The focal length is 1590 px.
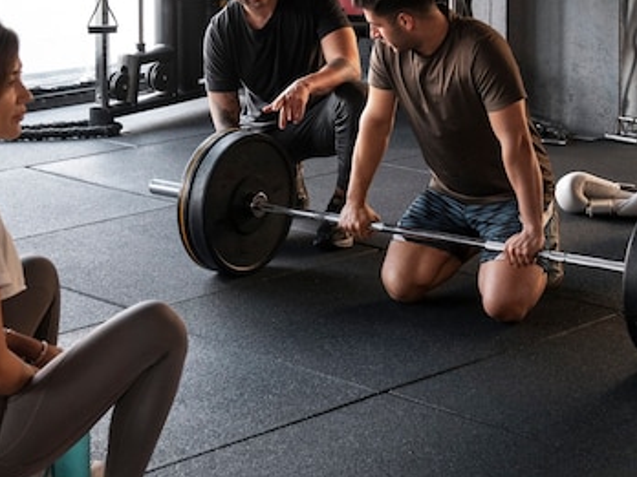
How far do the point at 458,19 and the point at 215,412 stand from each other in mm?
1140

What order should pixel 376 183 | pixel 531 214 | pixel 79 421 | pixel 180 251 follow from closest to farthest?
pixel 79 421 → pixel 531 214 → pixel 180 251 → pixel 376 183

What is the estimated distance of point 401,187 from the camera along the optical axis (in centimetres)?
526

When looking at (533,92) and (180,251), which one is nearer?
(180,251)

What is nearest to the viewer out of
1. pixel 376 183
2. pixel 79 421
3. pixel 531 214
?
pixel 79 421

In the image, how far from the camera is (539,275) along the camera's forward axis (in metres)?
3.78

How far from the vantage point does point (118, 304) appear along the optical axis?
156 inches

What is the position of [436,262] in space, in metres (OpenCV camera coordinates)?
(0.29, 0.06, 3.91)

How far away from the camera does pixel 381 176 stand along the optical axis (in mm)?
5422

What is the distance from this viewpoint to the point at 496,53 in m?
3.60

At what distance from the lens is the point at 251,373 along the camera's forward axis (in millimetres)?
3418

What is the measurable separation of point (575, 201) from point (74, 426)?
9.24ft

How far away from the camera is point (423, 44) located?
364 cm

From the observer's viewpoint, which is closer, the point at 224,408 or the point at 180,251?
the point at 224,408

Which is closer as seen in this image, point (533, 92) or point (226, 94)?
point (226, 94)

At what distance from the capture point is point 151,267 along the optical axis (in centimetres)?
429

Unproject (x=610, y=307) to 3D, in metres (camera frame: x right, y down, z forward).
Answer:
(0.72, 0.17, 3.91)

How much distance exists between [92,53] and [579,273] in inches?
129

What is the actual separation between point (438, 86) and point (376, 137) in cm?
23

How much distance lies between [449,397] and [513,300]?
1.70ft

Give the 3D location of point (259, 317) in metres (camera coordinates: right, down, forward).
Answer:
(-0.14, 0.19, 3.84)

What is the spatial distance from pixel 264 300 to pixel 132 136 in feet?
7.55

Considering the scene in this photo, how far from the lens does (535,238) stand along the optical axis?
11.5 feet
